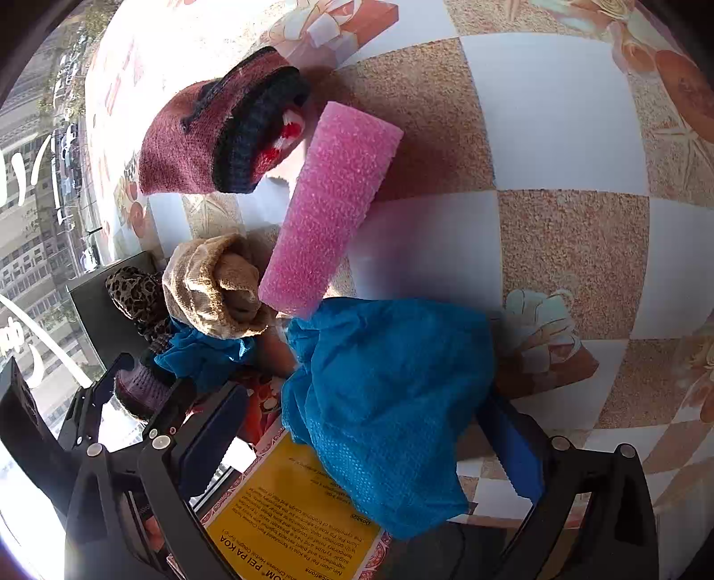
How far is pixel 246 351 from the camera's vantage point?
18.1 cm

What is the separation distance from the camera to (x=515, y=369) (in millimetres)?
113

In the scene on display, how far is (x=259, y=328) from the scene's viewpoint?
0.155m

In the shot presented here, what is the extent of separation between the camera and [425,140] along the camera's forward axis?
87 millimetres

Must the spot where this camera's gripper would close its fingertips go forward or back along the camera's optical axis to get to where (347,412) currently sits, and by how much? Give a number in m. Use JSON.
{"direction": "back", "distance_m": 0.051}

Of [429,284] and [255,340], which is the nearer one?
[429,284]

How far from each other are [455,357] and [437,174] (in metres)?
0.066

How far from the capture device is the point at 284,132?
0.084 meters

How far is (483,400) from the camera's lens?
9.8 cm

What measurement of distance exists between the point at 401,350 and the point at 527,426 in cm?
5.2

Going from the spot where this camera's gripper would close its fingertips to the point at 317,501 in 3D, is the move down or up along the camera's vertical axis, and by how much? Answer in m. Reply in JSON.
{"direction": "down", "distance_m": 0.046}

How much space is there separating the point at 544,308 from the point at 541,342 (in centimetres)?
1.7

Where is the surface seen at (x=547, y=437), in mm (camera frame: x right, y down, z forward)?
(61, 43, 67)

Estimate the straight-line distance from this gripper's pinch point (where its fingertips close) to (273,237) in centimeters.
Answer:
8.8

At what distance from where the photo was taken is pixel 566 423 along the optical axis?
11.1 cm

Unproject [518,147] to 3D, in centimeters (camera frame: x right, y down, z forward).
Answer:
(5.6, -5.5, 7.3)

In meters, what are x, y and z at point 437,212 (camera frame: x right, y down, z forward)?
(0.030, -0.036, 0.099)

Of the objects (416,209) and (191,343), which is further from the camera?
(191,343)

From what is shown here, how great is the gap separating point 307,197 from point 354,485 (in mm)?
90

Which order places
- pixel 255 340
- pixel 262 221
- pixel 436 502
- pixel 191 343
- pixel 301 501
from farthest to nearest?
pixel 255 340 → pixel 191 343 → pixel 262 221 → pixel 301 501 → pixel 436 502

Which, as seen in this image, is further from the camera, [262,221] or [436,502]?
[262,221]

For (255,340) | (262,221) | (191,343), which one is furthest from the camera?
(255,340)

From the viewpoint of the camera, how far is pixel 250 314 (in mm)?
147

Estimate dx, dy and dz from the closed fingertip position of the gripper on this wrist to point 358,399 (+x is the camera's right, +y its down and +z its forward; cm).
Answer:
(-0.2, -0.8, -5.0)

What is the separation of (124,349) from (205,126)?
0.241 m

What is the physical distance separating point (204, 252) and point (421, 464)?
14.1 centimetres

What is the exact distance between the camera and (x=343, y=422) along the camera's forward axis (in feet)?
0.254
